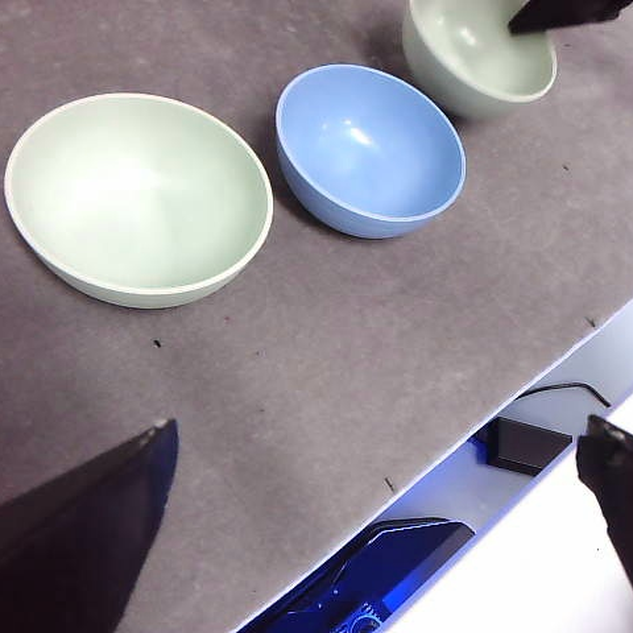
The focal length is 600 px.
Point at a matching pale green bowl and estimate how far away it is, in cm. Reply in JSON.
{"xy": [136, 198], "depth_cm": 38.1}
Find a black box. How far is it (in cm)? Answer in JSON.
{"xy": [530, 447], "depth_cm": 131.8}
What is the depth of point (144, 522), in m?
0.097
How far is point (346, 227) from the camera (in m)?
0.403
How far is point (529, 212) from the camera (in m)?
0.514
